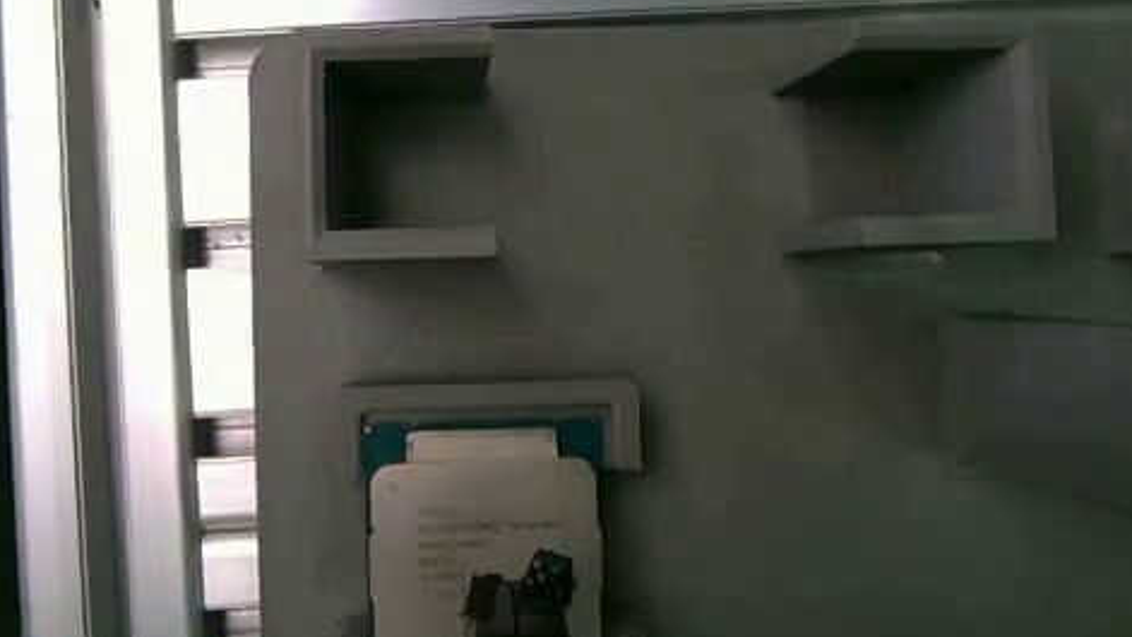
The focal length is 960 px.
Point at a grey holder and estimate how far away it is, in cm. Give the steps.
Position in the image: (924, 121)
Opposite edges: (804, 140), (1046, 125)
Span in pixels = sqrt((1046 - 804)^2 + (140 - 125)^2) = 242 px
Physical span: about 4.7 cm
Depth = focal length * physical span / span in pixels = 960 * 4.7 / 242 = 18.6 cm
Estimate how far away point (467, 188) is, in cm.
19.6
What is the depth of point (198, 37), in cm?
20.2
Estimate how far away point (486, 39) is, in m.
0.16
